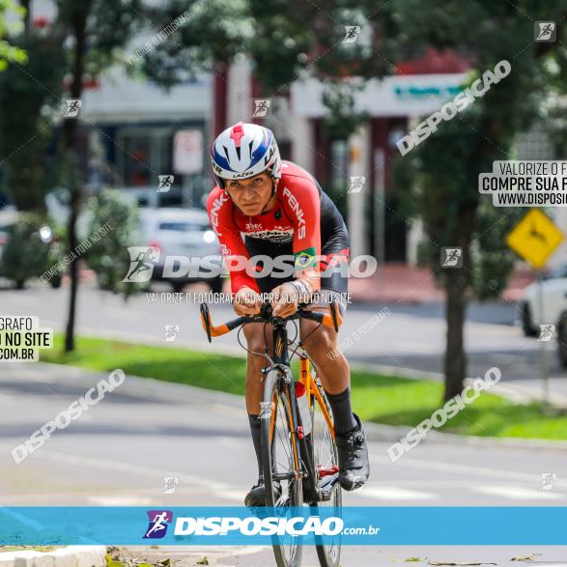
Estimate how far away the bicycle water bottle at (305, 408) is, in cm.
810.9
